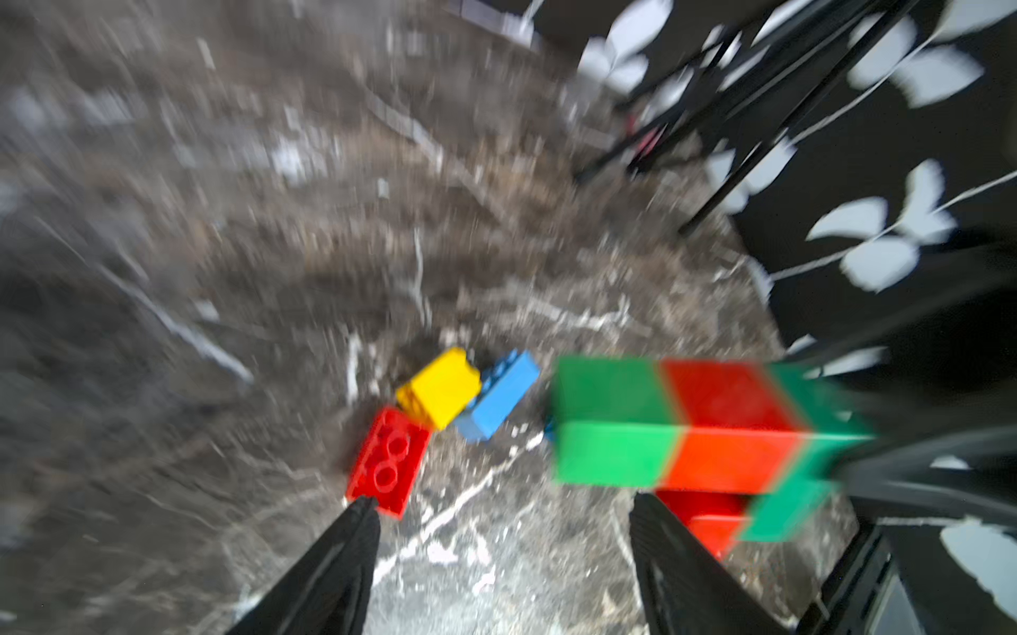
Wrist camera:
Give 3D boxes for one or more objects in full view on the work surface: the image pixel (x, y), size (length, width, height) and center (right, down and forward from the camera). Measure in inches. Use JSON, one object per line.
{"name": "yellow toy brick", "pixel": [443, 389], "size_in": [1.7, 1.3, 1.2], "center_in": [-1.9, 1.8, 9.3]}

